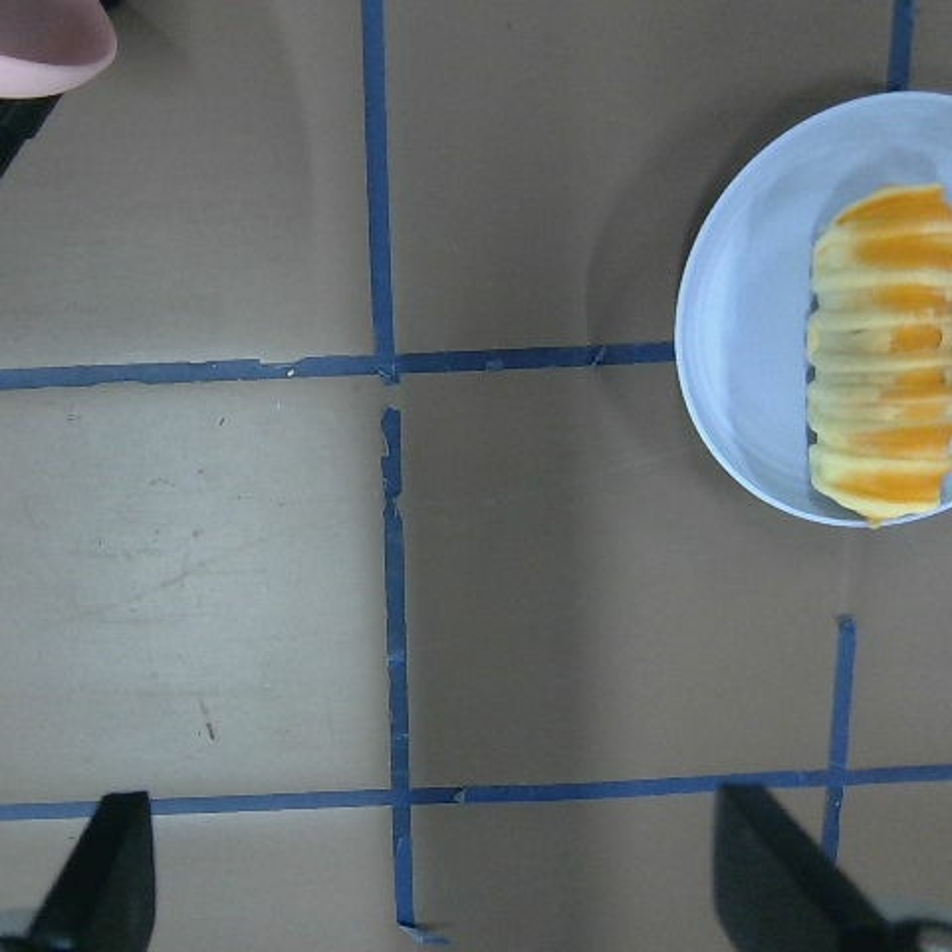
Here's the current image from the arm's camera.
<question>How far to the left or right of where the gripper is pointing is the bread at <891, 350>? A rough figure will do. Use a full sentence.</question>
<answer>The left/right gap between the gripper fingers and the bread at <891, 350> measures 0.22 meters to the right.</answer>
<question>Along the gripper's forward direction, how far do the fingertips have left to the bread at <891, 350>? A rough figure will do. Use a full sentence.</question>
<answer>Moving straight along its axis, the tool tip reaches the level of the bread at <891, 350> after 0.26 meters.</answer>
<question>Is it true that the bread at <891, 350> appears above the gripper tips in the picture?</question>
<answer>Yes.</answer>
